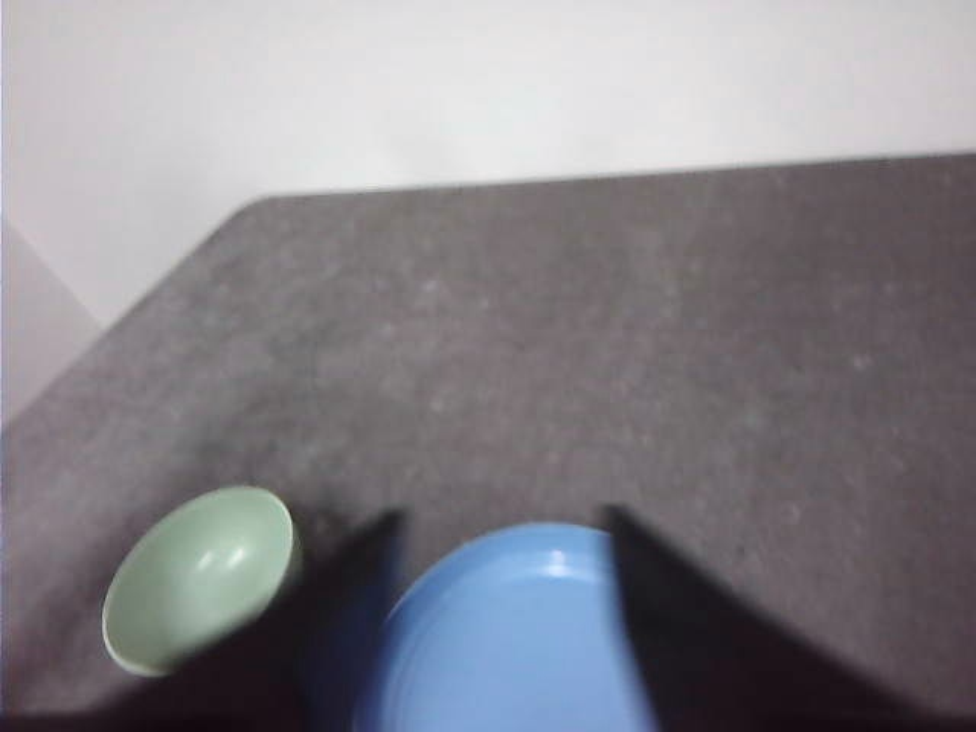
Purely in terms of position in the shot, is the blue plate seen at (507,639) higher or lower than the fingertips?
lower
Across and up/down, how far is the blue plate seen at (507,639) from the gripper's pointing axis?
0.1 in to the right; 9.3 in down
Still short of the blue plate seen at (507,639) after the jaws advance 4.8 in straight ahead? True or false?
true
